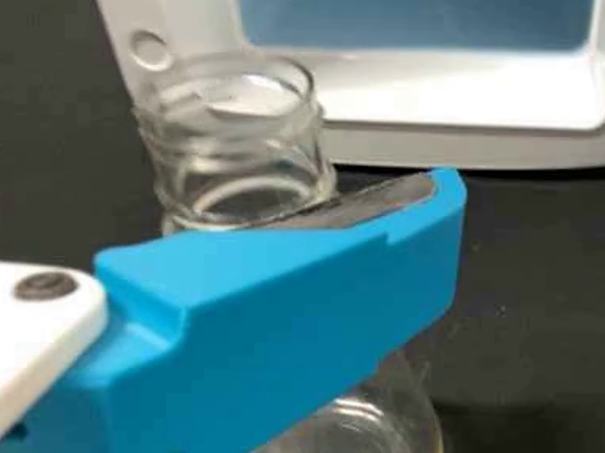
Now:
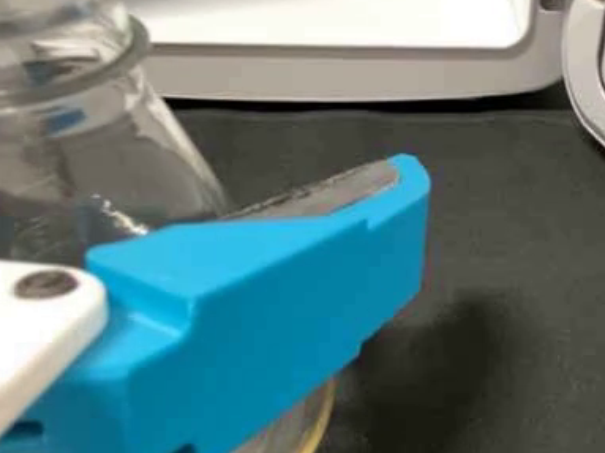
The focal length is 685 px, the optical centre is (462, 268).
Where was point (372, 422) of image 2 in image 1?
[478, 445]
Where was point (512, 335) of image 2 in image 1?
[591, 381]
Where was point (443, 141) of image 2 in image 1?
[530, 206]
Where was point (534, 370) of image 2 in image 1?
out of view
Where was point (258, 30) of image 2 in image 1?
[378, 106]
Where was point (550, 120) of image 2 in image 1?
out of view
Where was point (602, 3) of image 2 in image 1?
out of view
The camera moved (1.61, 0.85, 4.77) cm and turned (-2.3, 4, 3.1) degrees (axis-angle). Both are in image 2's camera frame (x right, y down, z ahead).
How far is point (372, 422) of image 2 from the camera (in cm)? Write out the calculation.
In image 1: (478, 445)
Lens distortion: small
With the camera's turn undone = (478, 445) rotated by (2.3, -4, -3.1) degrees = (439, 416)
Disparity in x = 439 - 372 = 67 px
Pixels from centre = 439 - 462 = -23 px
Depth = (focal length * move right - pixels from centre * move ahead) / disparity = (685 * 1.61 - (-23) * 4.77) / 67 = (1102.85 - (-109.71)) / 67 = 1212.56 / 67 = 18.1 cm
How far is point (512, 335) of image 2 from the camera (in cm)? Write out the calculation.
In image 1: (591, 381)
Lens distortion: small
With the camera's turn undone = (591, 381) rotated by (2.3, -4, -3.1) degrees = (547, 346)
Disparity in x = 547 - 512 = 35 px
Pixels from centre = 547 - 462 = 85 px
Depth = (focal length * move right - pixels from centre * move ahead) / disparity = (685 * 1.61 - 85 * 4.77) / 35 = (1102.85 - 405.45) / 35 = 697.4 / 35 = 19.9 cm
